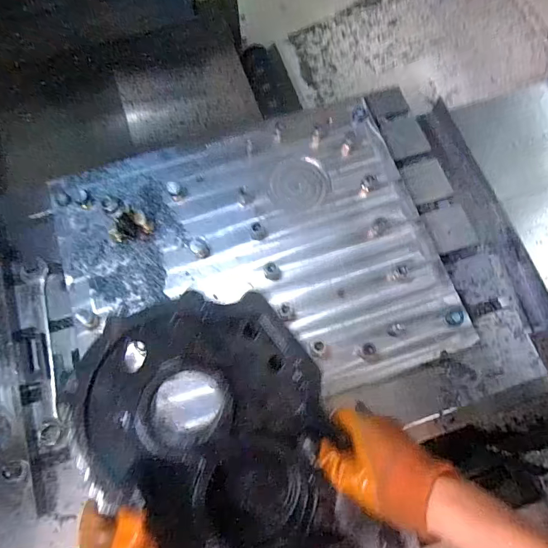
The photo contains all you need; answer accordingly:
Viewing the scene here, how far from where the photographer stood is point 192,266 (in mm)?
651

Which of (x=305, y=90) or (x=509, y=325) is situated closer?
(x=509, y=325)

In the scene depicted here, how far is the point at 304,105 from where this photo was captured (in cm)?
139.2

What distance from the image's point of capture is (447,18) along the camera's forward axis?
54.30 inches

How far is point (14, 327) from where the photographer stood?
0.638 m

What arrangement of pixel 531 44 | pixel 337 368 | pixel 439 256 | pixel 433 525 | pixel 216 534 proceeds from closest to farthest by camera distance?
pixel 433 525, pixel 216 534, pixel 337 368, pixel 439 256, pixel 531 44

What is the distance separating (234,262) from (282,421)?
320 millimetres

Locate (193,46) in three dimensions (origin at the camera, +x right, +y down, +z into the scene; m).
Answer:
(-0.257, -0.724, 1.252)

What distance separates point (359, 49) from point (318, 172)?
97.7cm

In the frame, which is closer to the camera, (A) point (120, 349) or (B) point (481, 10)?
(A) point (120, 349)

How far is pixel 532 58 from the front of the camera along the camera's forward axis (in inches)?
50.20

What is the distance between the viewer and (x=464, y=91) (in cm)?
131.7

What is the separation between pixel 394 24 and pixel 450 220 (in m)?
1.067

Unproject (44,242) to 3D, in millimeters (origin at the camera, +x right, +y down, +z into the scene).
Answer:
(-398, -55, 681)

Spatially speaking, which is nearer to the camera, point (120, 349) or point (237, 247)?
point (120, 349)

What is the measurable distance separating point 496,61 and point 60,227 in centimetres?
141.7

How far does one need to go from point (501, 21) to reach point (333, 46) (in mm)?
570

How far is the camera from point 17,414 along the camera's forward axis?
597mm

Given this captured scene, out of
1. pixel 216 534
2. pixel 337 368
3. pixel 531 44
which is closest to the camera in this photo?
pixel 216 534

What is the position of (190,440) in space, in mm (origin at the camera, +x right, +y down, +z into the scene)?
(-78, 155, 367)

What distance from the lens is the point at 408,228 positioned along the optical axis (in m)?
0.663

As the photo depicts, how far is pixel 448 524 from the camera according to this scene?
312 mm

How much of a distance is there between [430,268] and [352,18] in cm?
122.9
